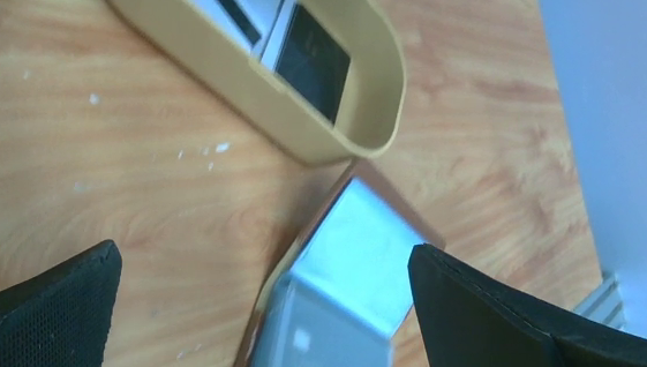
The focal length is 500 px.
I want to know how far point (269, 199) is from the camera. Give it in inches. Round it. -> It's 11 in away.
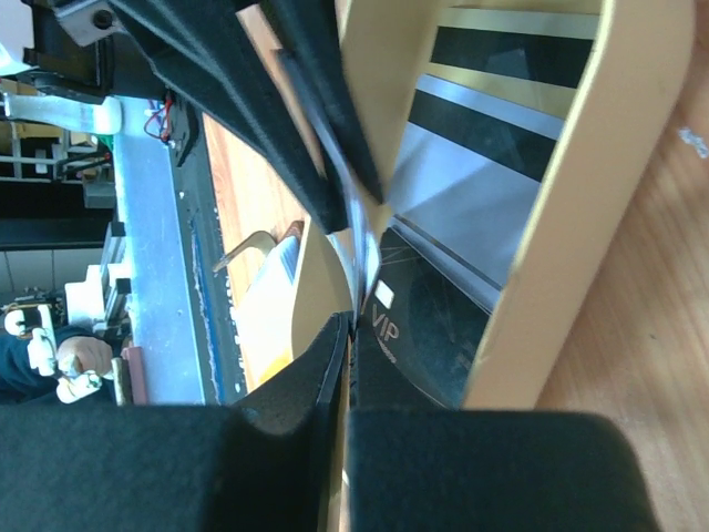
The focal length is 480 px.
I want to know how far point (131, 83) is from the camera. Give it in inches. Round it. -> It's 19 in away.
